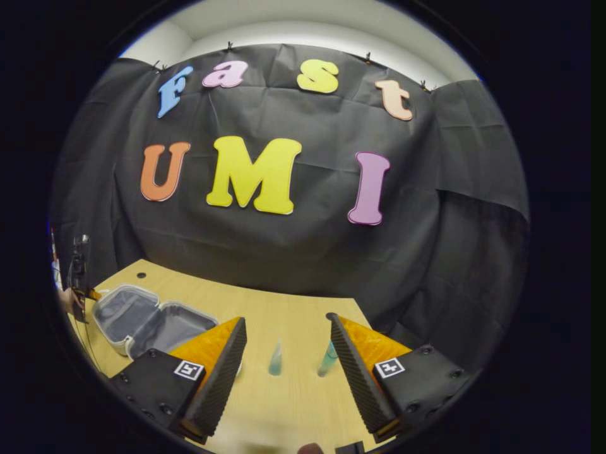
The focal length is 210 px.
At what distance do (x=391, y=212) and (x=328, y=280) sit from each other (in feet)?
1.488

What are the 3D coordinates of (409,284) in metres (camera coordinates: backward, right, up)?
(-0.962, 0.574, -0.325)

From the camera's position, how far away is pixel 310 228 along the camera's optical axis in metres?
0.845

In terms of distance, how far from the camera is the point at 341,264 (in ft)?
2.965

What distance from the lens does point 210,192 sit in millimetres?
844

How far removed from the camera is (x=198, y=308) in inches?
25.26

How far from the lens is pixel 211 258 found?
883 millimetres

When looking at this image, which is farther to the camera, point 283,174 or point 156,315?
point 283,174

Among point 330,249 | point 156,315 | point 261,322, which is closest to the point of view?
point 156,315

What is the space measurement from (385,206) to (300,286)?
1.846ft

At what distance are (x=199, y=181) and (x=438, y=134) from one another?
1.274 metres

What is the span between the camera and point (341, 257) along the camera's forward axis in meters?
0.899

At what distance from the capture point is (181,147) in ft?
2.646

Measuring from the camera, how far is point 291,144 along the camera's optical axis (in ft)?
2.658

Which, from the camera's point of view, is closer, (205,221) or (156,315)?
(156,315)

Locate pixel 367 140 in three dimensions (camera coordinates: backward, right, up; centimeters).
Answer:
(-81.7, 28.7, 43.9)

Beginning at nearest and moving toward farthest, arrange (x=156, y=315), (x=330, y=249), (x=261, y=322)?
(x=156, y=315) < (x=261, y=322) < (x=330, y=249)

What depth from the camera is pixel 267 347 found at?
519 mm

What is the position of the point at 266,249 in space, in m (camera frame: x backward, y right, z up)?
(-0.866, -0.152, -0.105)

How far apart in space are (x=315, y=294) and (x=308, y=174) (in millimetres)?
605

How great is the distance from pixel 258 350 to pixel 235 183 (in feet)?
2.382

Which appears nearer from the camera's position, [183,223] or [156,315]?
[156,315]

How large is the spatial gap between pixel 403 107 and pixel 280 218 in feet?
2.963
